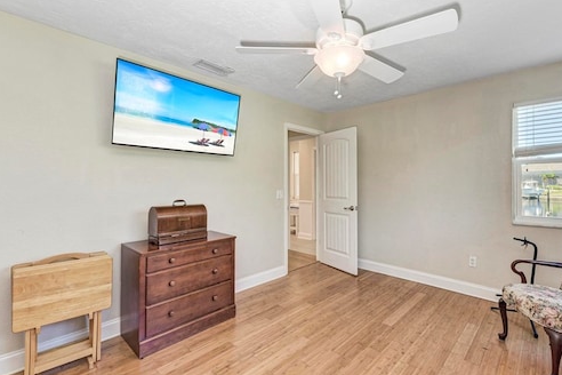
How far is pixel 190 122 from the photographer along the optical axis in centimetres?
274

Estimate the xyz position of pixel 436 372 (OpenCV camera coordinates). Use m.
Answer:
(1.09, 1.27, 1.86)

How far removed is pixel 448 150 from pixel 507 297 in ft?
5.76

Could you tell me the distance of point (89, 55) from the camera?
2.32 m

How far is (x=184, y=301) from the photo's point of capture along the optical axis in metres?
2.38

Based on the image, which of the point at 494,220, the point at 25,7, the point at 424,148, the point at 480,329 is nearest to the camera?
the point at 25,7

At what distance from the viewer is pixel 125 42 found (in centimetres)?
235

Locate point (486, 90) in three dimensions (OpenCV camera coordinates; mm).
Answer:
(2271, -1067, 2862)

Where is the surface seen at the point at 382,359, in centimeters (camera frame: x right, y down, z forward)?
(76, 127, 202)

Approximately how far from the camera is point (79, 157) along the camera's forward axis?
90.4 inches

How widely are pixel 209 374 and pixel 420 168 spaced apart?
123 inches

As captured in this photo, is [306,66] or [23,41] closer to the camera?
[23,41]

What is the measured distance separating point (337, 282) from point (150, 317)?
87.0 inches

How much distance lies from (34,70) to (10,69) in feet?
0.40

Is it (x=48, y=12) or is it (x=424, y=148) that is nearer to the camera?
(x=48, y=12)

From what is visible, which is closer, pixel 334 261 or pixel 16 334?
pixel 16 334

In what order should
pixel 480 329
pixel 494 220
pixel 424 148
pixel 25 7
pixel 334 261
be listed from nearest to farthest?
pixel 25 7
pixel 480 329
pixel 494 220
pixel 424 148
pixel 334 261

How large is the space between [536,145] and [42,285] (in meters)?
4.28

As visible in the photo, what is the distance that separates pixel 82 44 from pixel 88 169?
1.00m

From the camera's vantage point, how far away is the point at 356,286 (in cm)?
342

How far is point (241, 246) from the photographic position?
3.42 m

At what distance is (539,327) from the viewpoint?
2362 mm

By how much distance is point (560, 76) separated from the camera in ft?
7.95
